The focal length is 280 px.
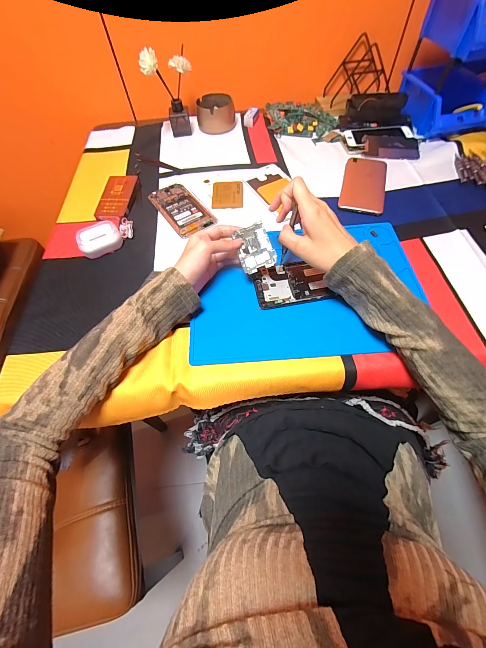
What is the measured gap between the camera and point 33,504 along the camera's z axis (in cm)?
23.5

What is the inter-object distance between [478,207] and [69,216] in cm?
71.9

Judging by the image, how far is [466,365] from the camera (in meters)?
0.295

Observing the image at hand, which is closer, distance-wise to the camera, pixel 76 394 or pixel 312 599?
pixel 312 599

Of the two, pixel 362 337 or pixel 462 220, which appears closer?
pixel 362 337

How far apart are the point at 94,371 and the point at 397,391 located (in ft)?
1.584

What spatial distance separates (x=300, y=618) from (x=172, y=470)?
952 millimetres

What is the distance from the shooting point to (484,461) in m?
0.285

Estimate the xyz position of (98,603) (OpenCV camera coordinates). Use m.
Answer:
(-0.239, 0.463, 0.471)

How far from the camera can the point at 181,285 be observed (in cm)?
35.1

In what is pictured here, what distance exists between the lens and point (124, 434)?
0.634m

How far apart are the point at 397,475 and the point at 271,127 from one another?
0.703m

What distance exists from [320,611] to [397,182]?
0.606 meters

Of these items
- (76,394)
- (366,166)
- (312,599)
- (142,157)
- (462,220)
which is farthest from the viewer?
(142,157)

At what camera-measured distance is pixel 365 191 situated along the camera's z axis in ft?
1.663

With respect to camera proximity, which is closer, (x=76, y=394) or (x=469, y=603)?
(x=469, y=603)

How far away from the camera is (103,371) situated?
0.317m

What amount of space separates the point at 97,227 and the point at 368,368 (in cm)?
45.3

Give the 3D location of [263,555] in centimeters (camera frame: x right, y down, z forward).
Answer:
(1.6, 17.9, 21.9)

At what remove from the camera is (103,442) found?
599 mm

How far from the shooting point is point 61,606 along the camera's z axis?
463 mm

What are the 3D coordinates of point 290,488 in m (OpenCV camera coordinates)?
(0.053, 0.184, 0.318)

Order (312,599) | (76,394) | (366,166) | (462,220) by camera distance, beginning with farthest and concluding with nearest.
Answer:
(366,166) → (462,220) → (76,394) → (312,599)
